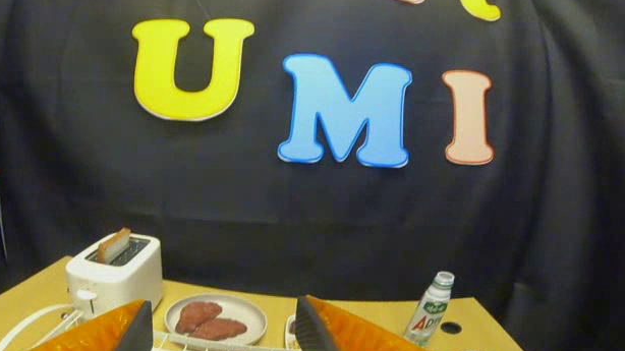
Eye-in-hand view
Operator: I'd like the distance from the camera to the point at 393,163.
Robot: About 884 millimetres
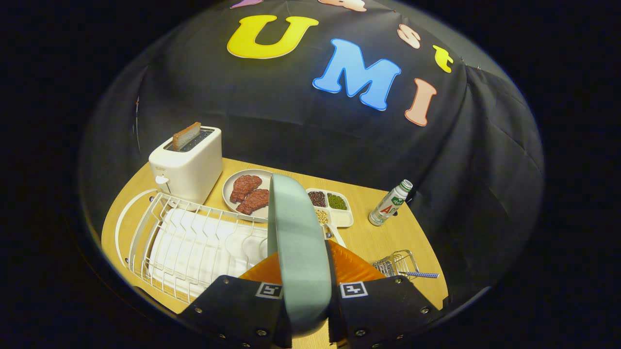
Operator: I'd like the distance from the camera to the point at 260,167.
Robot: About 581 millimetres
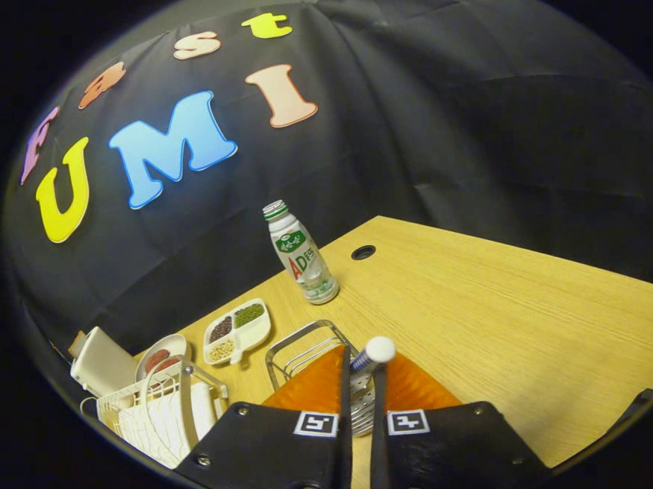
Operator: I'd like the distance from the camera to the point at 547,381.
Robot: About 102 millimetres
